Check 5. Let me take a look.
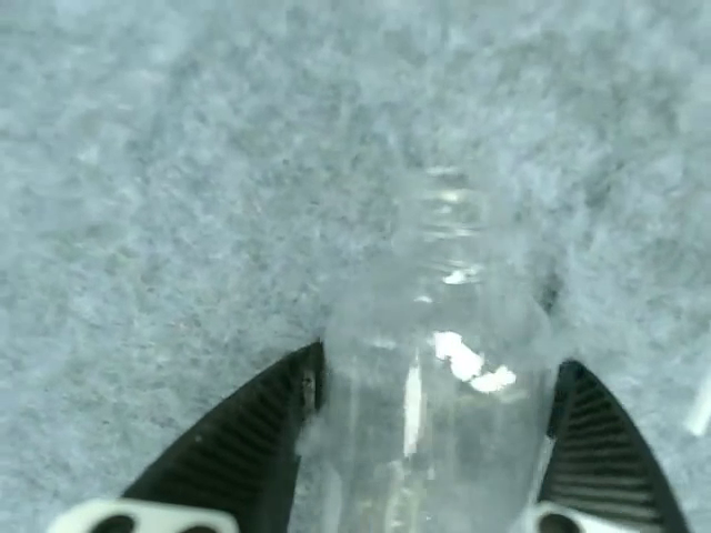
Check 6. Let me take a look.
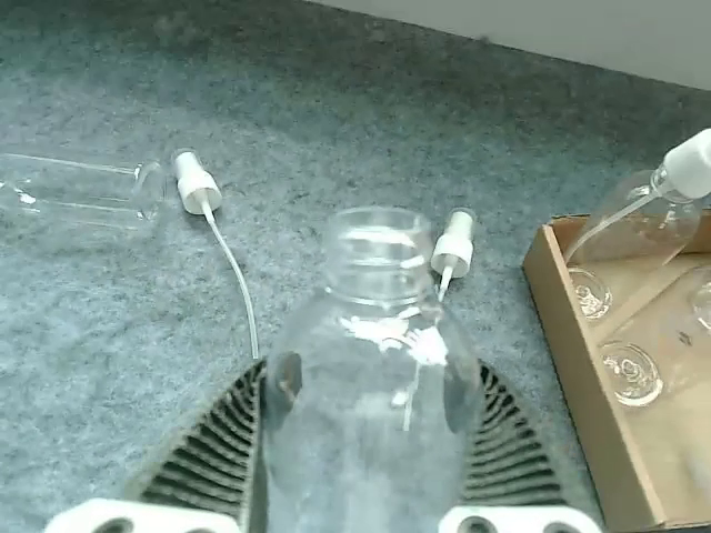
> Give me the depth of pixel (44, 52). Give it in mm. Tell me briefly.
About 389mm.
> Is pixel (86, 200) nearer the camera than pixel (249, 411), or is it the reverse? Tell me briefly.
Looks like pixel (249, 411).
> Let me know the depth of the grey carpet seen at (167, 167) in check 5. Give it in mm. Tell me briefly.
Maybe 100mm.
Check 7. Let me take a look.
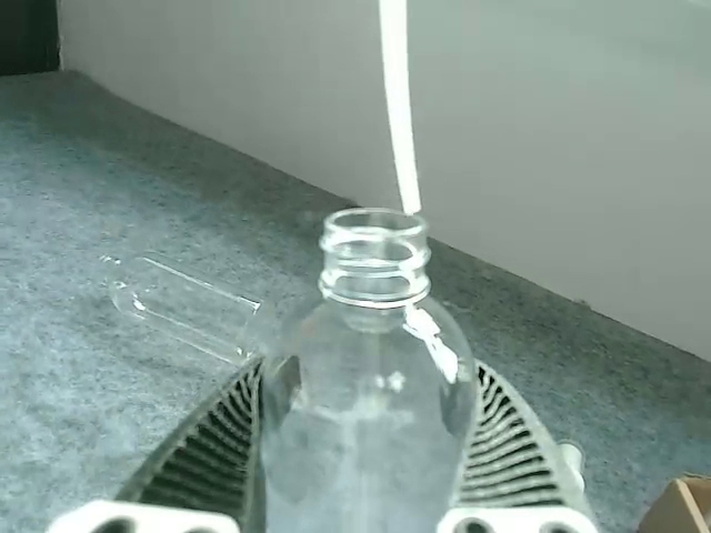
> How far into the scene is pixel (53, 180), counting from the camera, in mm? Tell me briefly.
Looks like 431mm.
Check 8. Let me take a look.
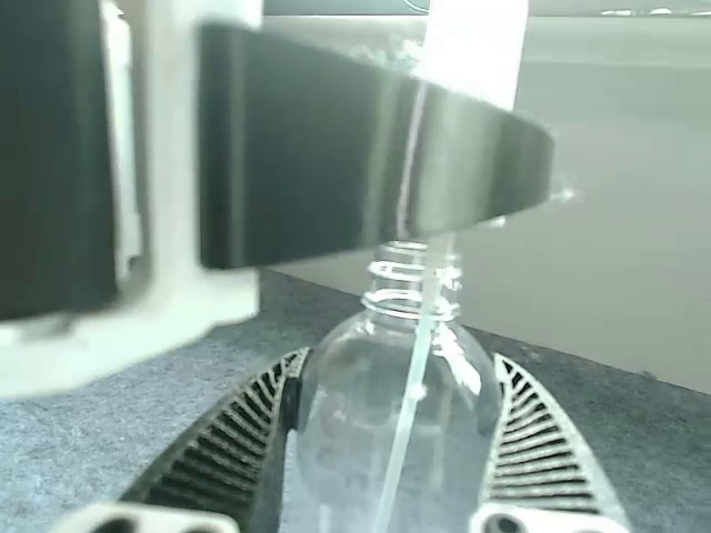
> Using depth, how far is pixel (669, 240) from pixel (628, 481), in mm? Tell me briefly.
Close to 189mm.
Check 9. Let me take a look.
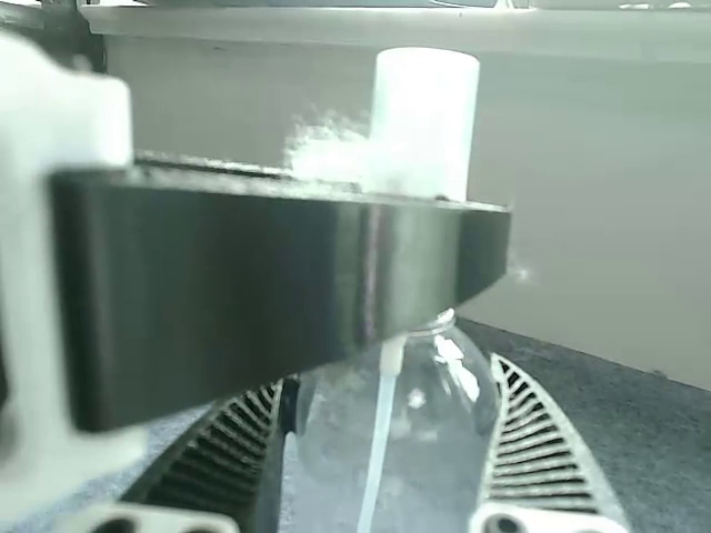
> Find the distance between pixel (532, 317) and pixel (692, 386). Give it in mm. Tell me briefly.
approx 135mm
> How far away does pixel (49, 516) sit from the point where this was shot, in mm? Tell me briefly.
About 248mm.
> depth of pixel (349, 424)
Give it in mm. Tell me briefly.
Close to 108mm.
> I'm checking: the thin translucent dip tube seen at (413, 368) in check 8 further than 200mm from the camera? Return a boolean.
false
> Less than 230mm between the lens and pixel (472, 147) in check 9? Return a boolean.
false
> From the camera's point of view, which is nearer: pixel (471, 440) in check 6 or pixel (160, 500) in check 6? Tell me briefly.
Pixel (160, 500) in check 6 is closer.
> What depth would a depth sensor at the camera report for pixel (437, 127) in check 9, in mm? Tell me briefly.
Estimated at 89mm.
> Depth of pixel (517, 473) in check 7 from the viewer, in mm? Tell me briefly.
The depth is 86mm.
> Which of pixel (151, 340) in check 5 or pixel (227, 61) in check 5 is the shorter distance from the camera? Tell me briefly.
Looks like pixel (227, 61) in check 5.
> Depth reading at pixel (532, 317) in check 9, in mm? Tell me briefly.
Looks like 465mm.
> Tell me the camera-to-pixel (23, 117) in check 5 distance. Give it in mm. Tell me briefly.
Roughly 97mm.
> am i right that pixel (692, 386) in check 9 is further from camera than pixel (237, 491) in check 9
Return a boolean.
true
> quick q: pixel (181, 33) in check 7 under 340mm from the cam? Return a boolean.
false
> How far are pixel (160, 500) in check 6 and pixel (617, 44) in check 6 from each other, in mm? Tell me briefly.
About 454mm apart.
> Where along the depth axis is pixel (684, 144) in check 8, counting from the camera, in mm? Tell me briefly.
Roughly 369mm from the viewpoint.
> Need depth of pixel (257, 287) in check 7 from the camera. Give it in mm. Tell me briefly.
367mm.
